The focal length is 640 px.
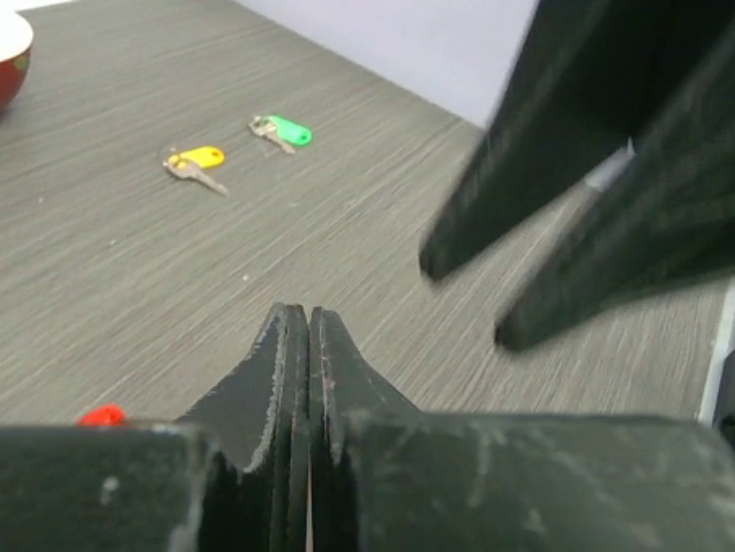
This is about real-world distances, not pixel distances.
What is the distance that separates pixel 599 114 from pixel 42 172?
405mm

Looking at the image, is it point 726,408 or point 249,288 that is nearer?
point 249,288

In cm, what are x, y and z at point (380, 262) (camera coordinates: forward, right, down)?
(46.9, 0.9, -1.0)

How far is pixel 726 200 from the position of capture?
136mm

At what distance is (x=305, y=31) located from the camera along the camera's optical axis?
30.93 inches

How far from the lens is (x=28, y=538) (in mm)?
30

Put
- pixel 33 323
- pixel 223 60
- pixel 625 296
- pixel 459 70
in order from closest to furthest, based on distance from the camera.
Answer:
pixel 625 296 < pixel 33 323 < pixel 223 60 < pixel 459 70

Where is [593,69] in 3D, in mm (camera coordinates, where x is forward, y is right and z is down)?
(143, 50, -46)

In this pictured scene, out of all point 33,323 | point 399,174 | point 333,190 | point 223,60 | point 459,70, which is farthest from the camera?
point 459,70

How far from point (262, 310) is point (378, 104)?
336mm

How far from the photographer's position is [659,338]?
1.624 ft

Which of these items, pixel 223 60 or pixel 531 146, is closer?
pixel 531 146

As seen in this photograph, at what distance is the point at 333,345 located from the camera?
117mm

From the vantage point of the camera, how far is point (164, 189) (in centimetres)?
46.2

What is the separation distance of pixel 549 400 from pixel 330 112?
1.142ft

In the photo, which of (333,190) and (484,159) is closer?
(484,159)

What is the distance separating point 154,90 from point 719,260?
0.520 m

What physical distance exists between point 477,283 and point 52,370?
0.296m

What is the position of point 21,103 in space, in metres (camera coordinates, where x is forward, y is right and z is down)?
(0.492, -0.281, -0.140)

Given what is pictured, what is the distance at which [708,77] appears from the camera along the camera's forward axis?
0.118 metres

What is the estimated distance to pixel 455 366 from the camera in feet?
1.357

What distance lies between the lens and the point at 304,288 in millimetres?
428

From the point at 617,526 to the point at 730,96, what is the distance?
10.8 cm
